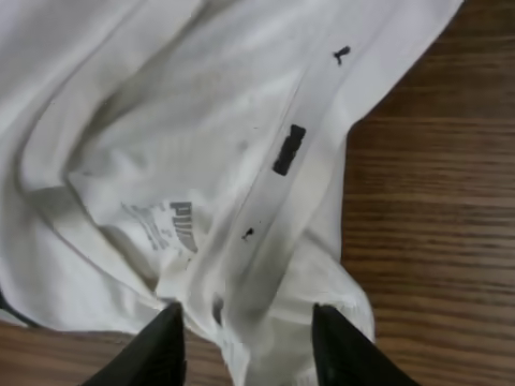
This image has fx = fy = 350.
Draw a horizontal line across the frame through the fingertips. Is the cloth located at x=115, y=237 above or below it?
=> Above.
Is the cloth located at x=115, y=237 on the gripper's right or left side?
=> Left.
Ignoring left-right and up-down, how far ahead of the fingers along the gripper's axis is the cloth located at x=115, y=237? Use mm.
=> 39 mm.
